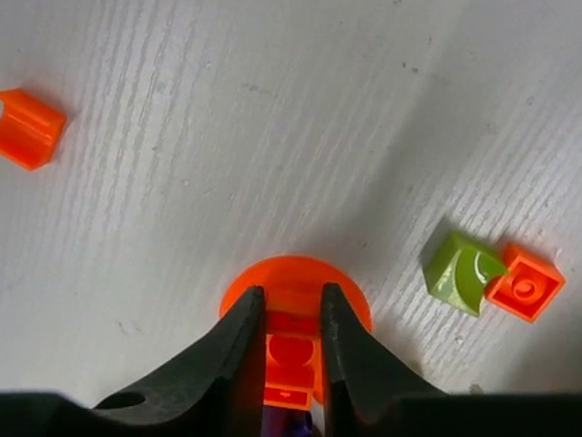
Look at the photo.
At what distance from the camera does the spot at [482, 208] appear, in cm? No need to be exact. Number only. 14
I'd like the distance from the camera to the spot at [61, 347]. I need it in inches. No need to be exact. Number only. 7
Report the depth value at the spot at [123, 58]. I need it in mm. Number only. 143
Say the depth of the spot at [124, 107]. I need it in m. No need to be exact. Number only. 0.15
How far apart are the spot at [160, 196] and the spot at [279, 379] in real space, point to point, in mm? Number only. 62
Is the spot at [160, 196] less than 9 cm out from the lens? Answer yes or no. No.
